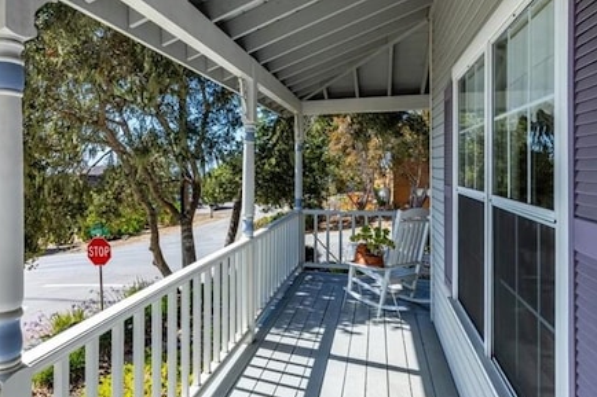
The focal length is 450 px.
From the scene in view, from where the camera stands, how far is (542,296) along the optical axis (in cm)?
168

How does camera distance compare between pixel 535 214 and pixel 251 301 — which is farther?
pixel 251 301

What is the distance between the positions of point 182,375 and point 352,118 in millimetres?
9251

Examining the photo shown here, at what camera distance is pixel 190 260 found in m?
8.41

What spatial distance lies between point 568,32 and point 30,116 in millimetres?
6834

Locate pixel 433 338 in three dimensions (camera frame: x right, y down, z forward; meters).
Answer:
(1.16, 1.21, 4.16)

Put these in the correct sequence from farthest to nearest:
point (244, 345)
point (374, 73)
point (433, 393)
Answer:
1. point (374, 73)
2. point (244, 345)
3. point (433, 393)

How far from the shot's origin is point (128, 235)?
56.2ft

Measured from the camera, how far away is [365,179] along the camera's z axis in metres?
13.9

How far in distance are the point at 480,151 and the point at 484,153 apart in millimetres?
134

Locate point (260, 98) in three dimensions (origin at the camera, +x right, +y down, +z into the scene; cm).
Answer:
(-57, -149, 648)

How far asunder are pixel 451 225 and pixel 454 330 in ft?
2.40

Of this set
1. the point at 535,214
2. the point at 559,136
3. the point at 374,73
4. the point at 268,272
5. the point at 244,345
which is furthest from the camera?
the point at 374,73

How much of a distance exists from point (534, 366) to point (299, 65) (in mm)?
4057

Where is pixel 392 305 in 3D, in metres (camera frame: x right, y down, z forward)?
(1.00, 1.14, 5.09)

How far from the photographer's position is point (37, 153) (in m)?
6.51

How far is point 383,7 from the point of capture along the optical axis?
4126 mm

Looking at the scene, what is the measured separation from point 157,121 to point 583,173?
270 inches

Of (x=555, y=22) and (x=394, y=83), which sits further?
(x=394, y=83)

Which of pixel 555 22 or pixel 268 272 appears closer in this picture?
pixel 555 22

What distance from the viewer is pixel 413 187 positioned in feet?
44.4

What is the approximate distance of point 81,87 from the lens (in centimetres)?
660

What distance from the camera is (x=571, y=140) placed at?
1.36 m
